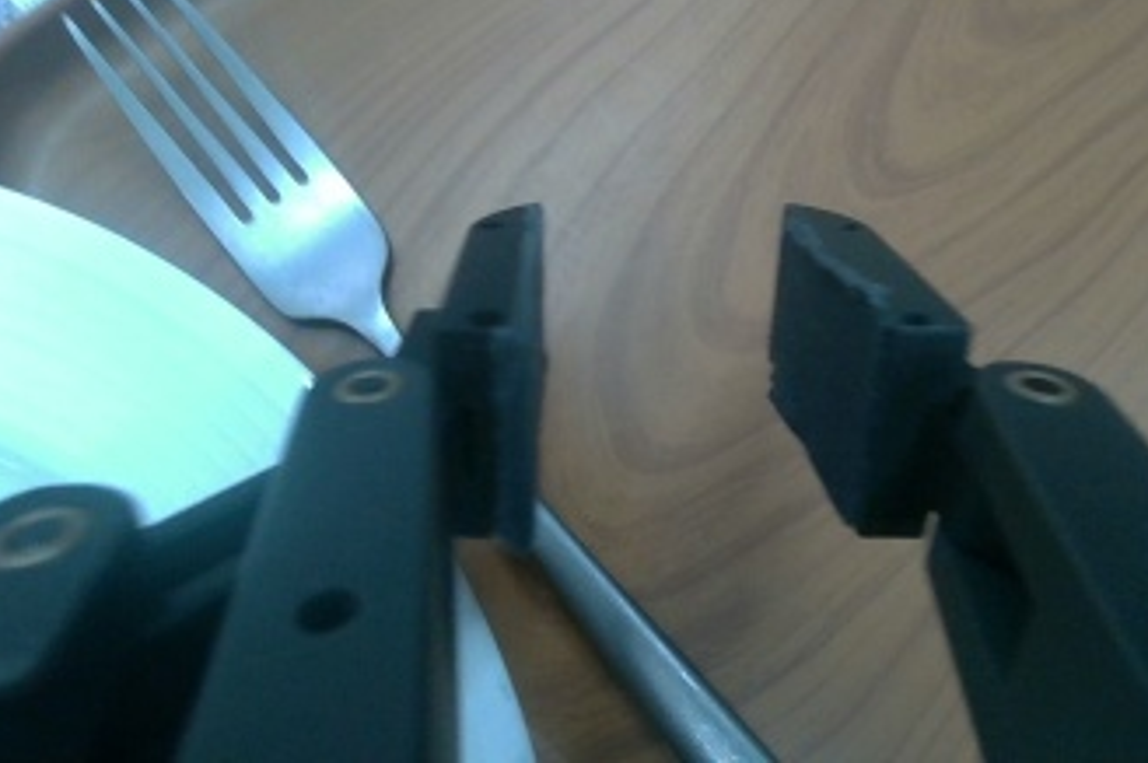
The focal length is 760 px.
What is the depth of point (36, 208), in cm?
10.0
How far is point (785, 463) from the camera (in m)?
0.14
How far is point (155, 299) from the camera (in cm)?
10.0
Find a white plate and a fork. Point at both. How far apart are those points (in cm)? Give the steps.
White plate: pixel (68, 369), depth ≈ 10.0 cm
Fork: pixel (299, 232), depth ≈ 13.3 cm
Gap in the image plane ≈ 2.9 cm
Depth gap = 13.3 - 10.0 = 3.3 cm
Straight-line distance = √(gap in the image plane² + depth gap²) = √(2.9² + 3.3²) = 4.4 cm
